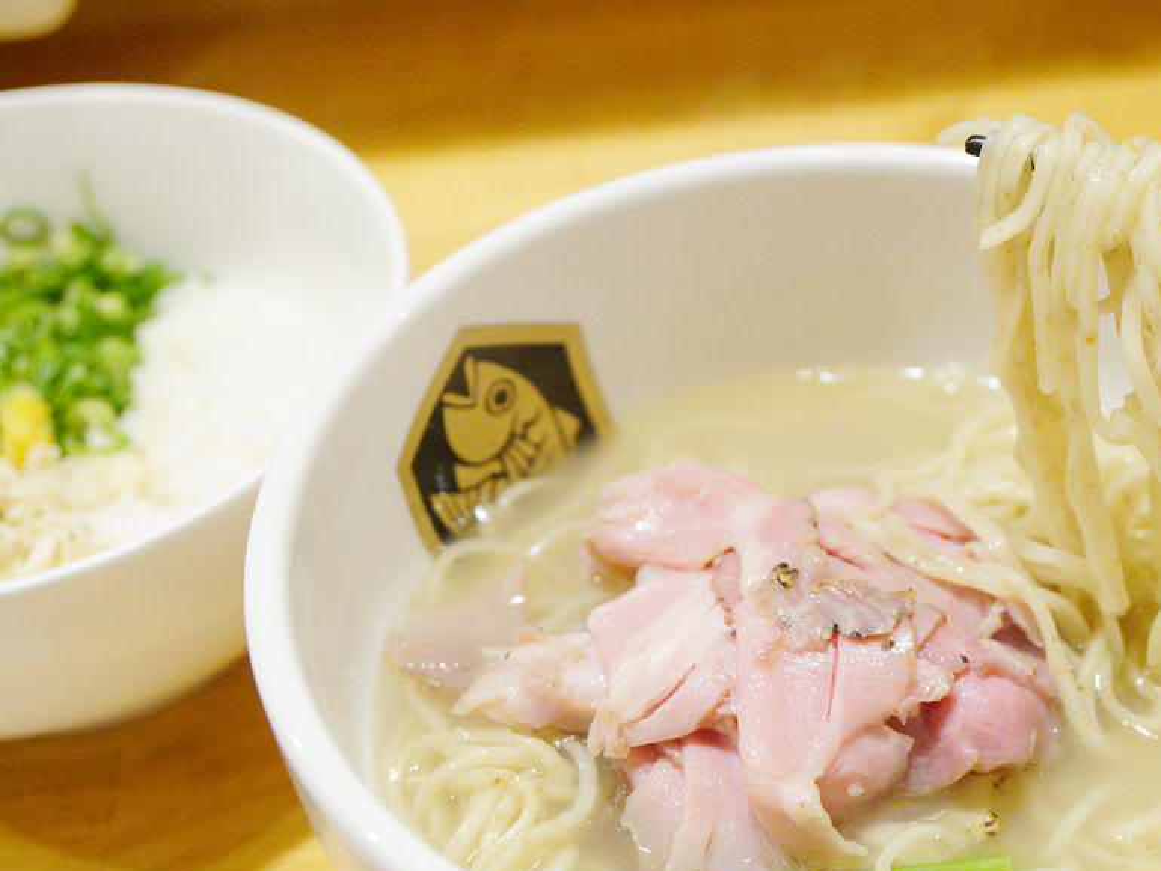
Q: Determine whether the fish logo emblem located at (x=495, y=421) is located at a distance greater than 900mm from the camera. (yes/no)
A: no
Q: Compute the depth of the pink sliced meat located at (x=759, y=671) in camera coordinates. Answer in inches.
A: 12in
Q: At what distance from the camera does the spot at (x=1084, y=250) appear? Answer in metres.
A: 0.30m
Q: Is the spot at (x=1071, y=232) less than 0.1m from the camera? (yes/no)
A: no
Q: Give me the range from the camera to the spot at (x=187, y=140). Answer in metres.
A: 0.46m
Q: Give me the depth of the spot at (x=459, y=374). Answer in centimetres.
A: 35cm
